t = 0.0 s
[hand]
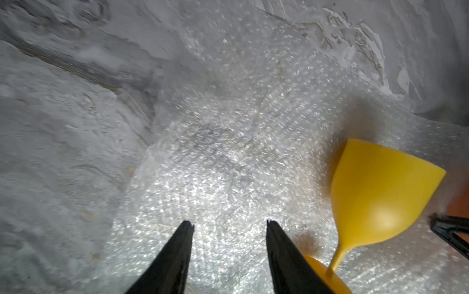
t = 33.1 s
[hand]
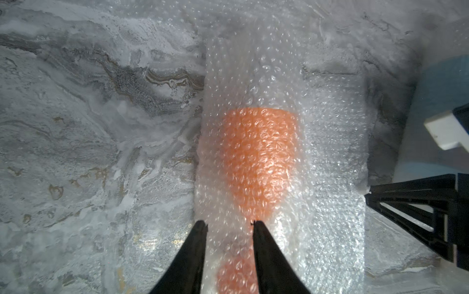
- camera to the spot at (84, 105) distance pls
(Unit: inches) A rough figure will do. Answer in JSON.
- {"answer_in": 8}
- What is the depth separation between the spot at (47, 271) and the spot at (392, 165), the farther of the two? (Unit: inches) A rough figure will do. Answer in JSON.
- {"answer_in": 4}
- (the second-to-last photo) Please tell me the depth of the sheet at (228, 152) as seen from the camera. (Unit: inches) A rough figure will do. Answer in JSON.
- {"answer_in": 8}
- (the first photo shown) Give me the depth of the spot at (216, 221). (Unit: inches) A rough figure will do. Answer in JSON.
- {"answer_in": 8}
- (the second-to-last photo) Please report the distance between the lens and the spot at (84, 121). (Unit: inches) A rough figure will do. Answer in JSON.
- {"answer_in": 6}
